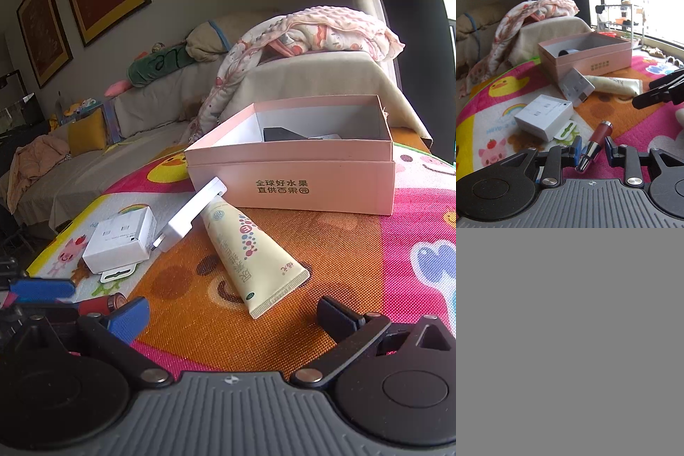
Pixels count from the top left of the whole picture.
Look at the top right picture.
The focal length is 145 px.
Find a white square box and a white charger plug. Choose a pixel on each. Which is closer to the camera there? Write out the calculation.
White square box: pixel (544, 117), depth ≈ 19.4 cm
White charger plug: pixel (577, 86), depth ≈ 24.5 cm
Compare the depths: 19.4 < 24.5
Closer to the camera: white square box
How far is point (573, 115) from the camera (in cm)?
23.3
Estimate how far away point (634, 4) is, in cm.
171.0
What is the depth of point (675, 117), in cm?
20.9
